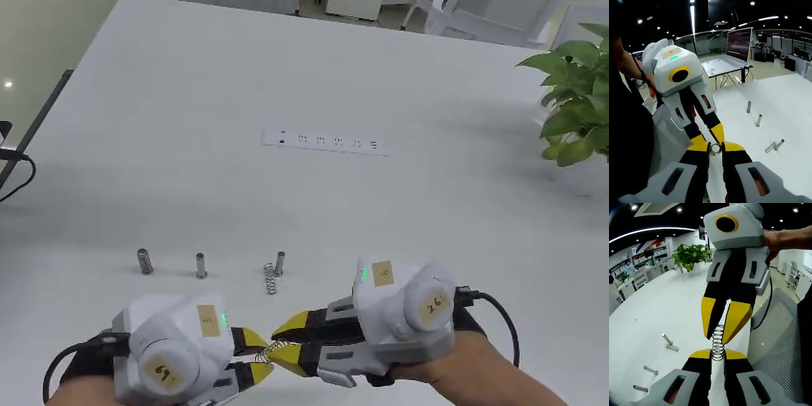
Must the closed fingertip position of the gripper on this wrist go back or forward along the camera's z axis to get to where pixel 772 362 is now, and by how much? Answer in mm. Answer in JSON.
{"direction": "forward", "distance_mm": 35}

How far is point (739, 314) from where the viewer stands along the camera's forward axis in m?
0.08

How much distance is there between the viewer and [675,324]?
34.4 cm

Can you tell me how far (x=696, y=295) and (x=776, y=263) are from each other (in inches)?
219.91

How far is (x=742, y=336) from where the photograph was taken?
27.3cm

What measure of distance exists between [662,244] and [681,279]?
6262 mm

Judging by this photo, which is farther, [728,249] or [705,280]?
[705,280]

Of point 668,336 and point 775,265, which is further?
point 775,265

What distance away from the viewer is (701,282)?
67.1 centimetres

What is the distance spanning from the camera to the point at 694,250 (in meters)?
0.65

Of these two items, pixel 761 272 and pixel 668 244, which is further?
pixel 668 244

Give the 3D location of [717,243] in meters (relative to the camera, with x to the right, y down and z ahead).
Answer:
(0.009, -0.090, 0.110)

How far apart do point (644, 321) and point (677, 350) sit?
287 millimetres

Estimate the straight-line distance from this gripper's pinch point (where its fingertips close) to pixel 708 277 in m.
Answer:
0.10

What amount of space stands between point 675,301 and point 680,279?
402 mm

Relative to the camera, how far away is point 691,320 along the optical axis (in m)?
0.35

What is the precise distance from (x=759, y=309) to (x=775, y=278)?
11.778ft

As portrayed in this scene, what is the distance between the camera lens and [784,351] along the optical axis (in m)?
0.14

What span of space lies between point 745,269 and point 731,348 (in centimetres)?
23.1

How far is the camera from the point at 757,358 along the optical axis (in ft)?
0.66

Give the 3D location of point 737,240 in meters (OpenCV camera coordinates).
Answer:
(0.033, -0.085, 0.091)

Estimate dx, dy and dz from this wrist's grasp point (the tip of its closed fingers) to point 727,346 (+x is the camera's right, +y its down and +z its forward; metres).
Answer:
(0.035, 0.066, 0.138)

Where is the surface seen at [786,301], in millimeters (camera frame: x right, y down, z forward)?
(211, -12, 185)

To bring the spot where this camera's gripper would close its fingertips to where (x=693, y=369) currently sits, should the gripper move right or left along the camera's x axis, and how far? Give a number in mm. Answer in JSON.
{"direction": "left", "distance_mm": 30}

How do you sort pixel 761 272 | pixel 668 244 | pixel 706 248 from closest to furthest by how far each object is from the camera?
pixel 761 272, pixel 706 248, pixel 668 244

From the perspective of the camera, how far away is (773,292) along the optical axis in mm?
243

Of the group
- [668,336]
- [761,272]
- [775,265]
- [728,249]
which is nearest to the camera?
[761,272]
